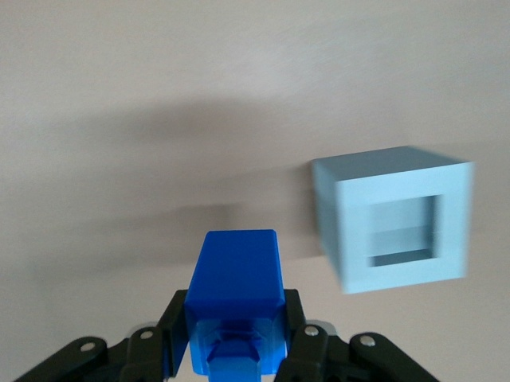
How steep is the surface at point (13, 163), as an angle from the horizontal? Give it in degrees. 0°.
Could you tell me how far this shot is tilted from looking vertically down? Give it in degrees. 17°.
